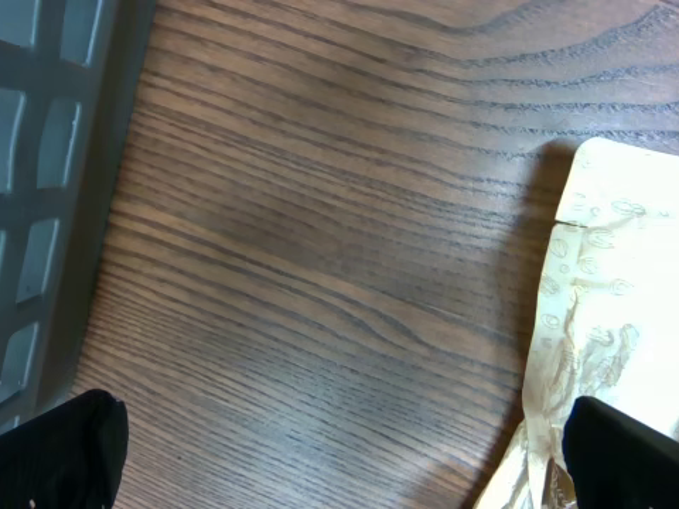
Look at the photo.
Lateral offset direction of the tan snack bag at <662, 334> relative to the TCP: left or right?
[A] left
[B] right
B

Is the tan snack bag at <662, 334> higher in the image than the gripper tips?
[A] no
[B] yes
B

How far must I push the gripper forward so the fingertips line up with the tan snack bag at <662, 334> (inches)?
1.2in

